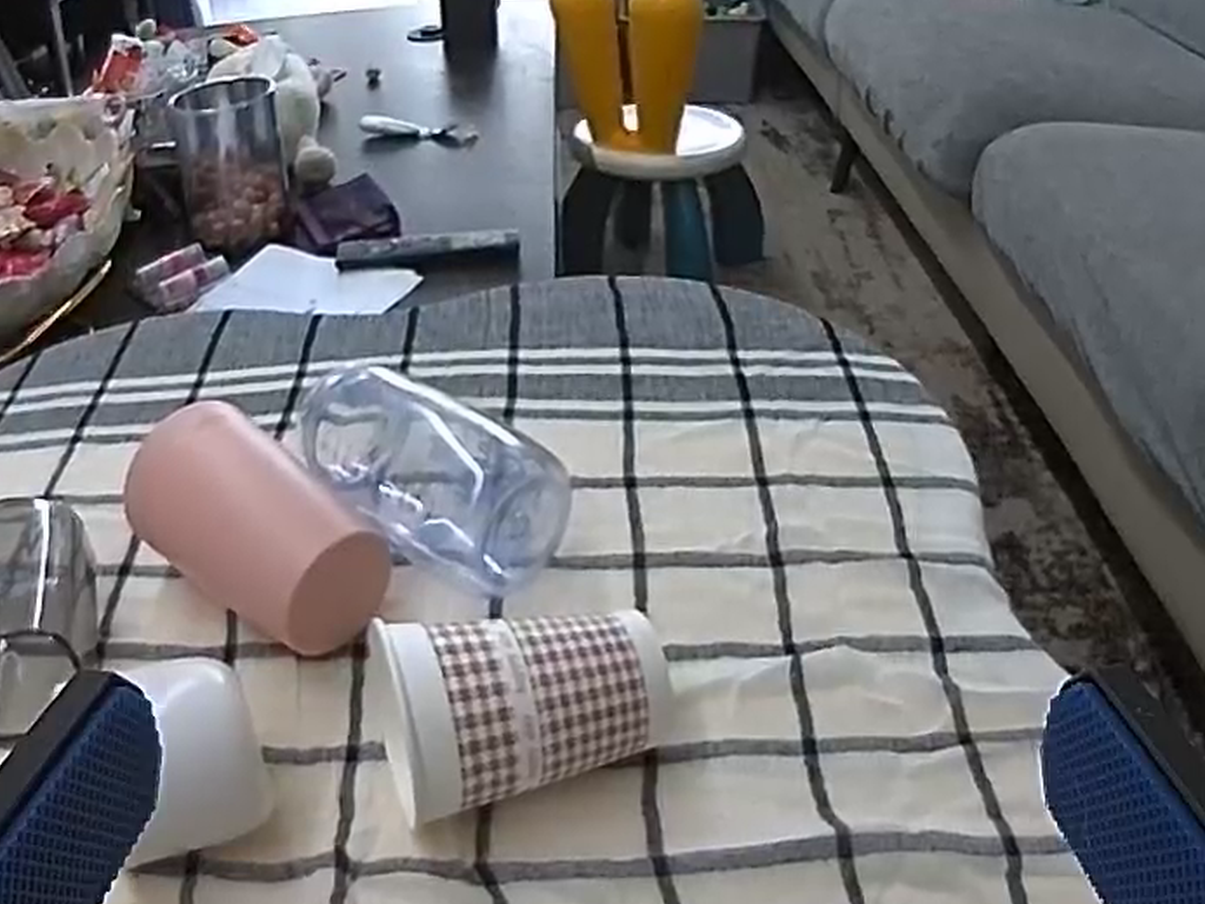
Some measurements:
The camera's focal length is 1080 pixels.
If the pink cylindrical cup at (232, 508) were nudged slightly to the right in the image, would the gap between it and the brown houndstooth paper cup at (501, 711) in the photo shrink?
Answer:
yes
Assuming grippers parked at each side edge of the image and the closer one picks things up, will the left gripper pick up the white cup at (213, 767)?
Answer:
yes
Going to the pink cylindrical cup at (232, 508) after the brown houndstooth paper cup at (501, 711), would the gripper head left or right?
Answer:
left
If a marble started at the white cup at (213, 767) and rolled straight toward the right edge of the photo, would it cross the photo's centre line?
Answer:
yes
Which is safer from a crop that removes the bottom part of the photo, the pink cylindrical cup at (232, 508) or the white cup at (213, 767)?
Answer:
the pink cylindrical cup
Discarding the one that sits lower in the picture, which of the pink cylindrical cup at (232, 508) or the white cup at (213, 767) is kept?
Answer:
the pink cylindrical cup
